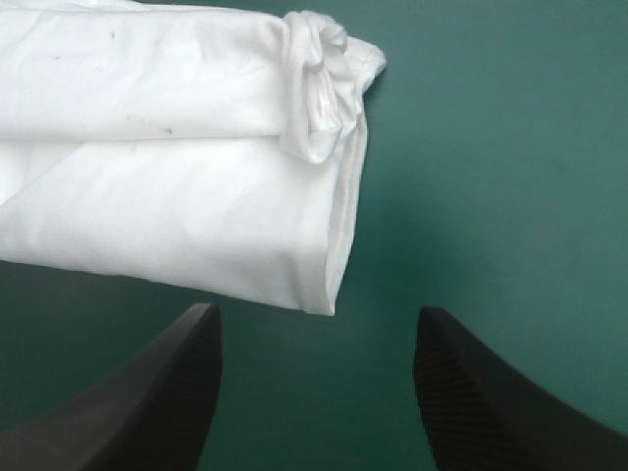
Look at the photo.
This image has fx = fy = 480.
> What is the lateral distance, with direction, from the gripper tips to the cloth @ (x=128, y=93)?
77 mm left
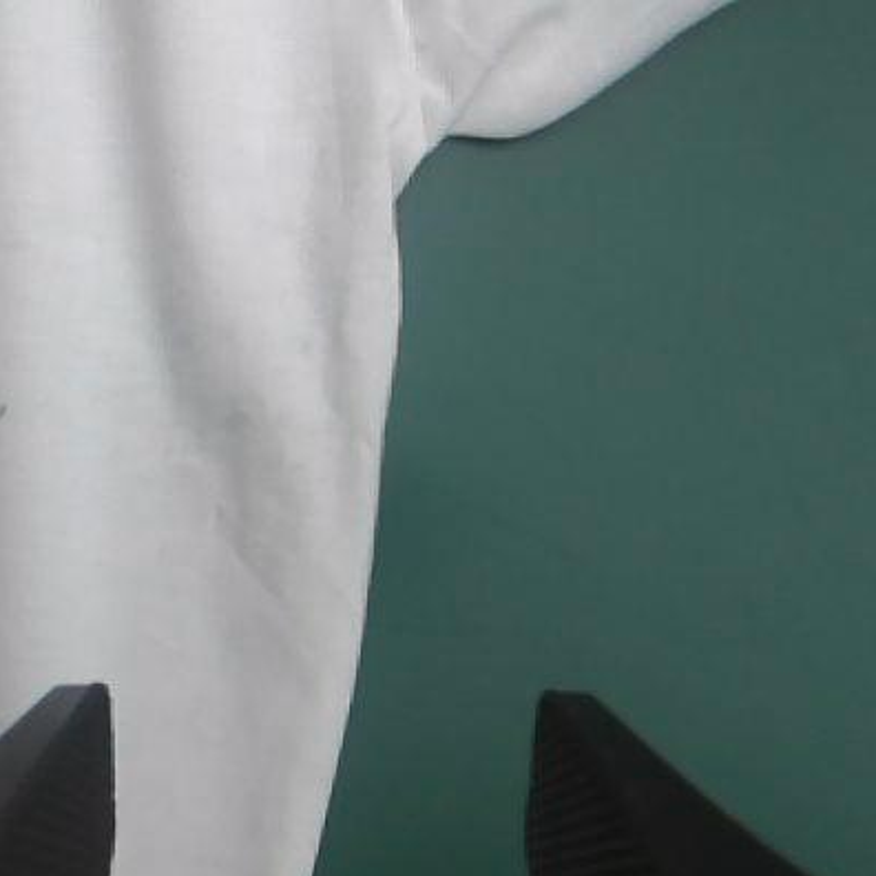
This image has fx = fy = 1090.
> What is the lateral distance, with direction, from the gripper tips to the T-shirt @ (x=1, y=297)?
63 mm left
